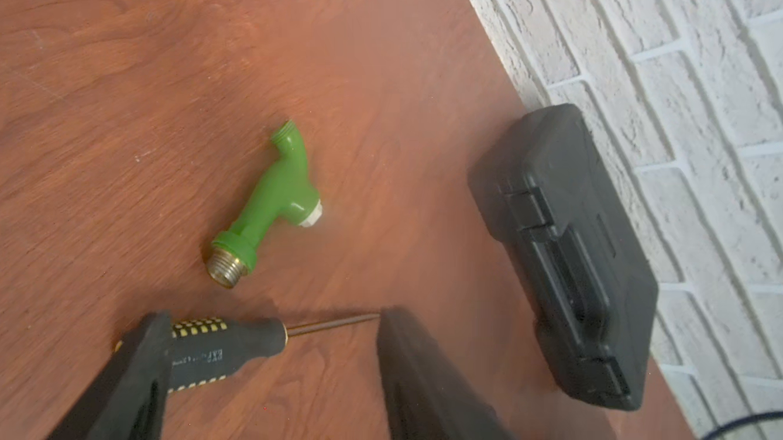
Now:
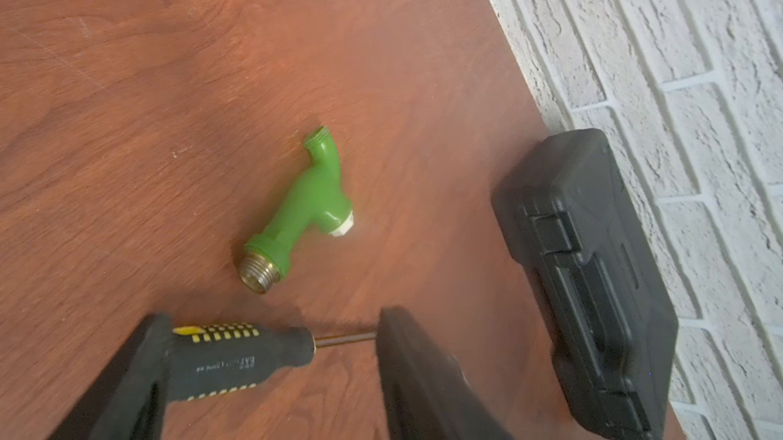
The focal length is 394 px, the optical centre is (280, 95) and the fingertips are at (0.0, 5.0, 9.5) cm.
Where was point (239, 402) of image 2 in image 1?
[214, 394]
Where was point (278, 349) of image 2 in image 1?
[248, 341]
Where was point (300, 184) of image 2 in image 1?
[267, 178]
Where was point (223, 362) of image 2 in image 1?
[190, 357]
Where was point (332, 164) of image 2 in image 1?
[299, 156]
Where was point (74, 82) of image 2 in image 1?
[30, 94]
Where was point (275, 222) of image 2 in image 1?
[242, 217]
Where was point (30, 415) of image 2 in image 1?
out of view
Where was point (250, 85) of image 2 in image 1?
[213, 85]
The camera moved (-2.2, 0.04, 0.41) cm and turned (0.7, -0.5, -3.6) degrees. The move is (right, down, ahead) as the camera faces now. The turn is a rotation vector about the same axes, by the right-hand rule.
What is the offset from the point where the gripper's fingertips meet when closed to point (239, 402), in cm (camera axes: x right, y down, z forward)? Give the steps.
Match in image 1: (214, 394)
Lens distortion: small
Without the rotation = (214, 394) rotated by (-0.7, 0.5, 3.6) degrees = (198, 396)
Disparity in x = 198 - 239 = -41 px
Pixels from centre = 198 - 280 = -82 px
Depth = (focal length × move right - pixels from centre × move ahead) / disparity = (394 × (-2.2) - (-82) × 0.41) / (-41) = (-866.8 - (-33.62)) / (-41) = -833.18 / (-41) = 20.3 cm
Right of the camera ≈ -2.1 cm
Down from the camera ≈ 14.8 cm
From the fingertips = (right, down, depth) - fingertips = (-2.1, 14.8, 20.3) - (0.0, 5.0, 9.5) = (-2.1, 9.8, 10.8) cm
Between the fingers? no
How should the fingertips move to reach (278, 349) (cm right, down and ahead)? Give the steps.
Match in image 1: (248, 341)
Lens distortion: small
Without the rotation = (248, 341) rotated by (-0.7, 0.5, 3.6) degrees = (236, 345)
Disparity in x = 236 - 278 = -42 px
Pixels from centre = 236 - 280 = -44 px
Depth = (focal length × move right - pixels from centre × move ahead) / disparity = (394 × (-2.2) - (-44) × 0.41) / (-42) = (-866.8 - (-18.04)) / (-42) = -848.76 / (-42) = 20.2 cm
Right of the camera ≈ -0.1 cm
Down from the camera ≈ 12.2 cm
From the fingertips = (right, down, depth) - fingertips = (-0.1, 12.2, 20.2) - (0.0, 5.0, 9.5) = (-0.1, 7.2, 10.7) cm
Between the fingers? no
